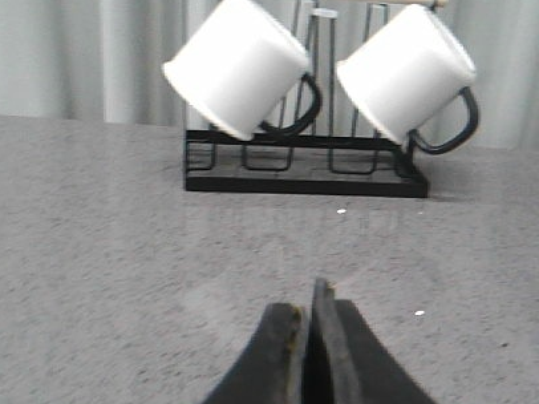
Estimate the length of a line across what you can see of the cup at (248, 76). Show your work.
True span ≈ 12.3 cm
Endpoints: (197, 30), (304, 126)
Apparent span = √((304 - 197)² + (126 - 30)²) = 144 px
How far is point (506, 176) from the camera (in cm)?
68.0
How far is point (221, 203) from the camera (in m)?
0.556
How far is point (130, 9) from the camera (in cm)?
69.1
